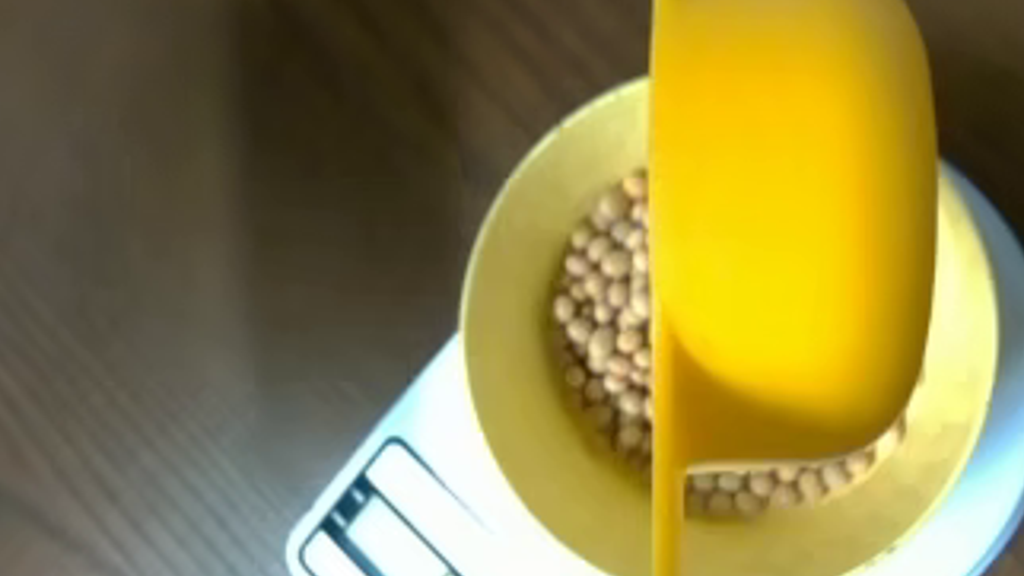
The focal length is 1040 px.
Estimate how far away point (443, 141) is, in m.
0.33
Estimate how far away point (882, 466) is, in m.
0.25
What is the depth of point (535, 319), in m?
0.26
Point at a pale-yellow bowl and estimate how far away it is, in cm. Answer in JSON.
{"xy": [783, 548], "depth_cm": 24.5}
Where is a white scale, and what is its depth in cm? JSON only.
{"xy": [430, 568], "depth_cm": 30.7}
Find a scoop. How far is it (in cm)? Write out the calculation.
Pixel: (793, 122)
Endpoints: (656, 315), (927, 315)
Size in the image = 927 − 656 = 271 px
Physical size ≈ 2.8 cm
Distance from the camera = focal length × physical size ÷ size in the image = 1040 × 2.8 ÷ 271 = 10.7 cm
